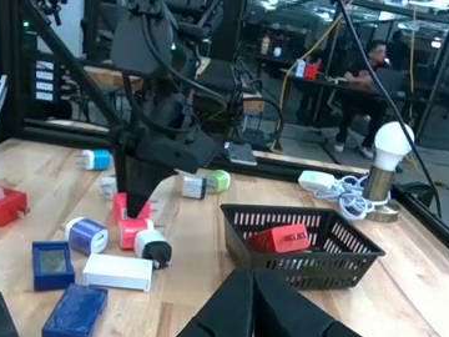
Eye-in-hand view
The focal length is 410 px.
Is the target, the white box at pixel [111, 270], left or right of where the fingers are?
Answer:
left
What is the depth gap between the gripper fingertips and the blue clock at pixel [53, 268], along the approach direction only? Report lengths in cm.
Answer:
23.7 centimetres
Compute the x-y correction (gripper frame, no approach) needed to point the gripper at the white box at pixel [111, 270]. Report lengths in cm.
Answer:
left 11.5 centimetres / down 11.8 centimetres
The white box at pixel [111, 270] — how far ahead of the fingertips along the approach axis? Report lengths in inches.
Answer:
9.7 inches
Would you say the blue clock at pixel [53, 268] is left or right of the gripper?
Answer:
left
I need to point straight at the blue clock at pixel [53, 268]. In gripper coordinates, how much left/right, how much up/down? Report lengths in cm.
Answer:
left 16.6 centimetres / down 11.2 centimetres
